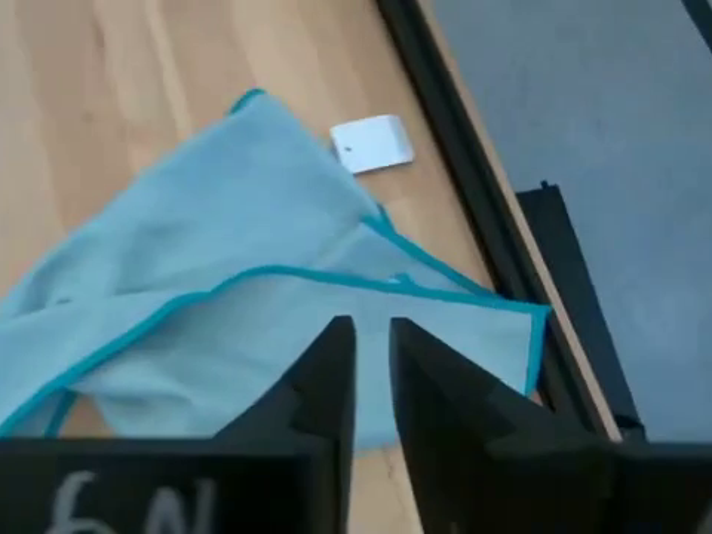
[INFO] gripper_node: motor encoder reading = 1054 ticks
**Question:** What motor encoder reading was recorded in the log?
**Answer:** The recorded motor encoder reading was 1054 ticks.

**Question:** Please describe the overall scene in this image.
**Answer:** A light blue cloth with teal edging lies loosely folded on a pale wooden surface, with a small white object beside it. The dark jaws of a gripper are visible at the bottom of the view. A black strip runs along the edge of the wooden surface, and a grey area lies beyond it.

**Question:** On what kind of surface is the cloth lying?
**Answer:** On a wooden surface

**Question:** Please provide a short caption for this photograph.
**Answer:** Robot gripper above a crumpled cloth

**Question:** Estimate how far from the lens the light blue microfiber towel located at 214,282 is.
**Answer:** About 287 millimetres from the camera.

